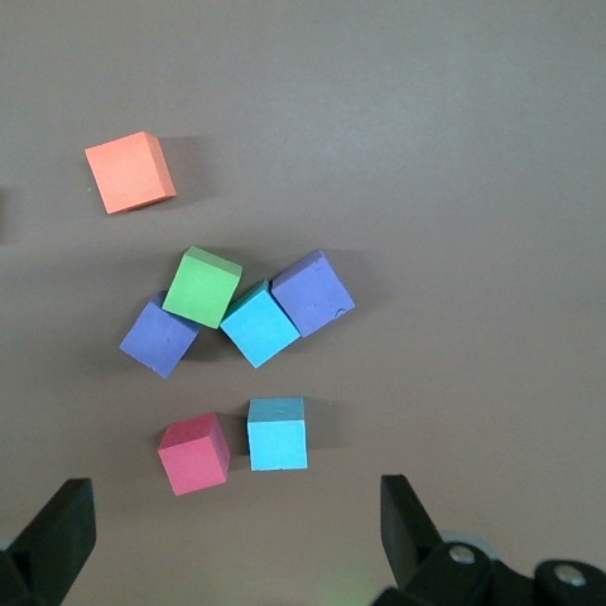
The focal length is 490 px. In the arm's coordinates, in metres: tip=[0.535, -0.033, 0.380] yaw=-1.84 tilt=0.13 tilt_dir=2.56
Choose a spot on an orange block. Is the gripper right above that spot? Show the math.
Orange block: at (129, 164)
Where the gripper would land: (270, 278)
Offset right in the picture ≈ -0.128 m
Offset up in the picture ≈ 0.118 m
Picture right, in the arm's axes = (cos(yaw), sin(yaw)) = (cos(-1.84), sin(-1.84)) = (-0.266, -0.964)
Picture up, in the arm's axes = (-sin(yaw), cos(yaw)) = (0.964, -0.266)
Move = offset right × picture right + offset up × picture up = -0.128 × (-0.266, -0.964) + 0.118 × (0.964, -0.266) = (0.148, 0.092) m
Goal = tip + move = (0.535, -0.033) + (0.148, 0.092) = (0.683, 0.059) m
Distance to move = √(0.148² + 0.092²) = 0.174 m
Lined up (within 0.02 m)? 0.174 ≥ 0.02, so no
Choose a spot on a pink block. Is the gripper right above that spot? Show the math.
Pink block: at (193, 451)
Where the gripper would land: (270, 278)
Offset right in the picture ≈ -0.084 m
Offset up in the picture ≈ -0.181 m
Picture right, in the arm's axes = (cos(yaw), sin(yaw)) = (cos(-1.84), sin(-1.84)) = (-0.266, -0.964)
Picture up, in the arm's axes = (-sin(yaw), cos(yaw)) = (0.964, -0.266)
Move = offset right × picture right + offset up × picture up = -0.084 × (-0.266, -0.964) + (-0.181) × (0.964, -0.266) = (-0.152, 0.129) m
Goal = tip + move = (0.535, -0.033) + (-0.152, 0.129) = (0.383, 0.096) m
Distance to move = √((-0.152)² + 0.129²) = 0.199 m
Lined up (within 0.02 m)? 0.199 ≥ 0.02, so no
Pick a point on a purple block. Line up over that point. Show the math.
Purple block: at (311, 293)
Where the gripper would land: (270, 278)
Offset right in the picture ≈ 0.041 m
Offset up in the picture ≈ -0.006 m
Picture right, in the arm's axes = (cos(yaw), sin(yaw)) = (cos(-1.84), sin(-1.84)) = (-0.266, -0.964)
Picture up, in the arm's axes = (-sin(yaw), cos(yaw)) = (0.964, -0.266)
Move = offset right × picture right + offset up × picture up = 0.041 × (-0.266, -0.964) + (-0.006) × (0.964, -0.266) = (-0.017, -0.038) m
Goal = tip + move = (0.535, -0.033) + (-0.017, -0.038) = (0.518, -0.071) m
Distance to move = √((-0.017)² + (-0.038)²) = 0.042 m
Lined up before moving (within 0.02 m)? 0.042 ≥ 0.02, so no
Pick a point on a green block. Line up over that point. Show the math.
Green block: at (207, 278)
Where the gripper would land: (270, 278)
Offset right in the picture ≈ -0.061 m
Offset up in the picture ≈ 0.009 m
Picture right, in the arm's axes = (cos(yaw), sin(yaw)) = (cos(-1.84), sin(-1.84)) = (-0.266, -0.964)
Picture up, in the arm's axes = (-sin(yaw), cos(yaw)) = (0.964, -0.266)
Move = offset right × picture right + offset up × picture up = -0.061 × (-0.266, -0.964) + 0.009 × (0.964, -0.266) = (0.025, 0.056) m
Goal = tip + move = (0.535, -0.033) + (0.025, 0.056) = (0.560, 0.023) m
Distance to move = √(0.025² + 0.056²) = 0.061 m
Lined up before moving (within 0.02 m)? 0.061 ≥ 0.02, so no
